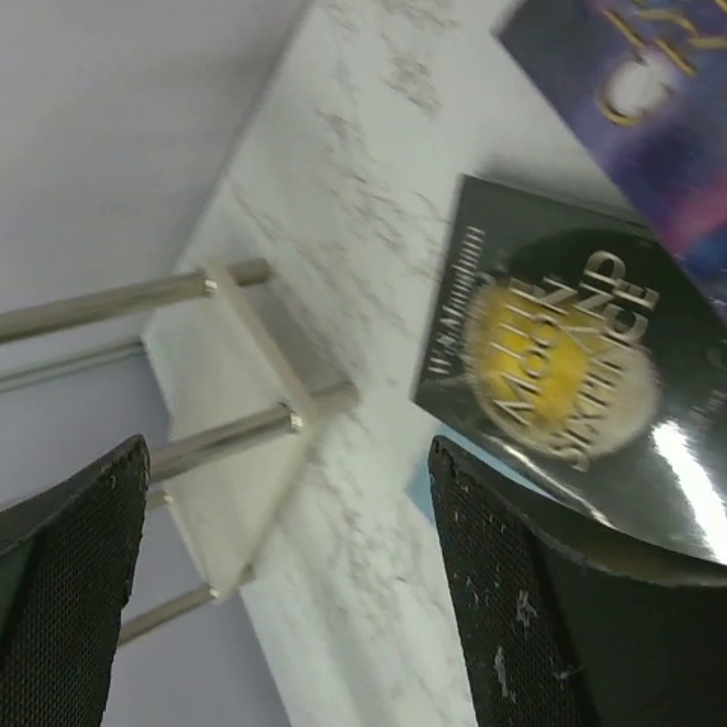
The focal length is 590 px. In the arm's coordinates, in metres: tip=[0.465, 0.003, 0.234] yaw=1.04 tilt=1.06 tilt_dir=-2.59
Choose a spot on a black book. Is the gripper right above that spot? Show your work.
Black book: at (570, 379)
Going straight down, the gripper lands at: (684, 303)
Error right in the image ≈ -0.040 m
Error up in the image ≈ -0.052 m
Image right, in the arm's axes = (cos(yaw), sin(yaw)) = (cos(1.04), sin(1.04)) = (0.506, 0.862)
Image up, in the arm's axes = (-sin(yaw), cos(yaw)) = (-0.862, 0.506)
Move = error right * image right + error up * image up = -0.040 * (0.506, 0.862) + (-0.052) * (-0.862, 0.506) = (0.025, -0.061) m
Goal = tip + move = (0.465, 0.003) + (0.025, -0.061) = (0.490, -0.058) m
Length of the move = sqrt(0.025^2 + (-0.061)^2) = 0.066 m
Lined up (within 0.02 m)? 0.066 >= 0.02, so no
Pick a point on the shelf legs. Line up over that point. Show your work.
Shelf legs: at (229, 436)
Going straight down, the gripper lands at: (684, 303)
Error right in the image ≈ -0.245 m
Error up in the image ≈ -0.160 m
Image right, in the arm's axes = (cos(yaw), sin(yaw)) = (cos(1.04), sin(1.04)) = (0.506, 0.862)
Image up, in the arm's axes = (-sin(yaw), cos(yaw)) = (-0.862, 0.506)
Move = error right * image right + error up * image up = -0.245 * (0.506, 0.862) + (-0.160) * (-0.862, 0.506) = (0.014, -0.292) m
Goal = tip + move = (0.465, 0.003) + (0.014, -0.292) = (0.479, -0.289) m
Length of the move = sqrt(0.014^2 + (-0.292)^2) = 0.292 m
Lined up already (within 0.02 m)? 0.292 >= 0.02, so no
